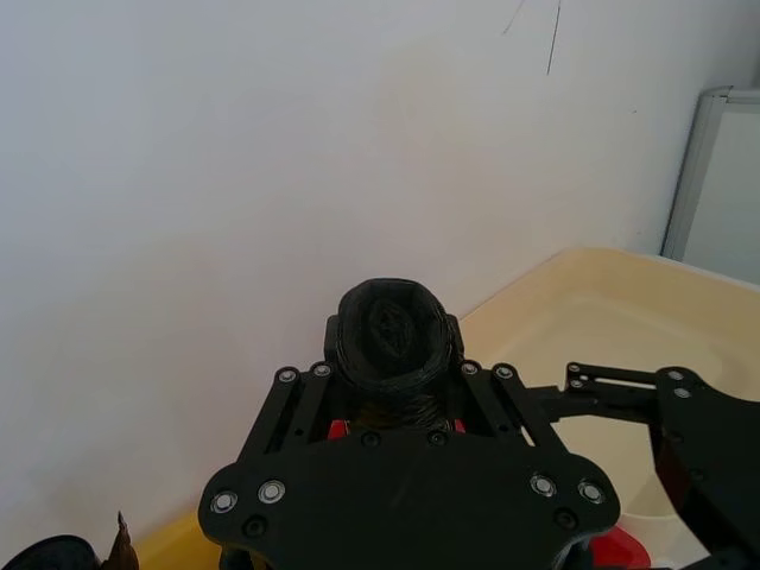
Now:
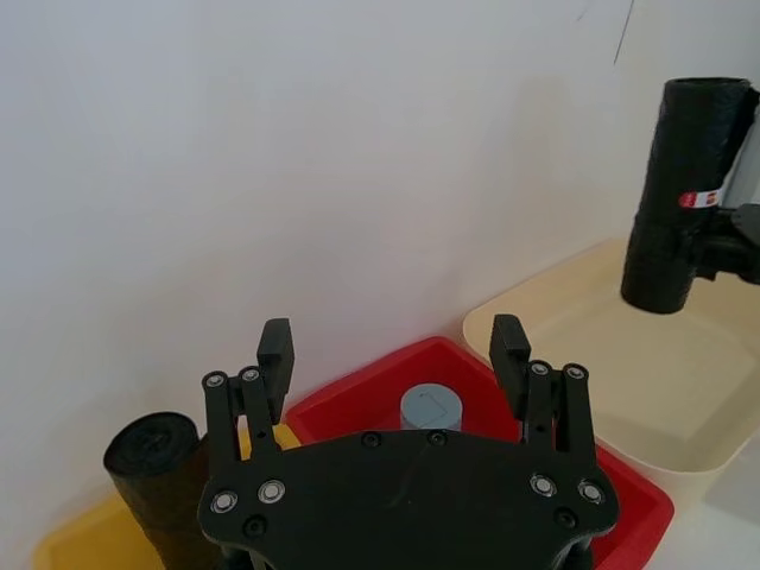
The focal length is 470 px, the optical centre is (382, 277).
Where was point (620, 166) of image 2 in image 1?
[571, 173]
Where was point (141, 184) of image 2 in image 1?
[11, 269]
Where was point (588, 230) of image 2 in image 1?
[545, 242]
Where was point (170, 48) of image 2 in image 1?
[21, 111]
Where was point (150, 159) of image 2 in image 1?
[17, 240]
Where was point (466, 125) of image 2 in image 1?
[397, 153]
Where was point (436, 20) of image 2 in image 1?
[347, 47]
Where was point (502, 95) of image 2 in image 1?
[434, 117]
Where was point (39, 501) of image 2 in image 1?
out of view
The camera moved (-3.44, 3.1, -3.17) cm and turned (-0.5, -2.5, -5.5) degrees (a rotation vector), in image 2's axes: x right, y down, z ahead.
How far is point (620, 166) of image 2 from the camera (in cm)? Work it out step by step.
Match in image 1: (571, 173)
Lens distortion: small
Without the rotation = (571, 173) rotated by (0.5, 2.5, 5.5) degrees = (605, 187)
Disparity in y = 187 - 166 = 21 px
Pixels from centre = 187 - 277 = -90 px
Depth = (focal length * move down - pixels from centre * move ahead) / disparity = (470 * 3.1 - (-90) * (-3.17)) / 21 = (1457 - 285.3) / 21 = 1171.7 / 21 = 55.8 cm
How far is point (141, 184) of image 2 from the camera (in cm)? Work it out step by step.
Match in image 1: (11, 269)
Lens distortion: small
Without the rotation = (11, 269) rotated by (0.5, 2.5, 5.5) degrees = (46, 232)
Disparity in x = 46 - 141 = -95 px
Pixels from centre = 46 - 382 = -336 px
Depth = (focal length * move right - pixels from centre * move ahead) / disparity = (470 * (-3.44) - (-336) * (-3.17)) / (-95) = (-1616.8 - 1065.12) / (-95) = -2681.92 / (-95) = 28.2 cm
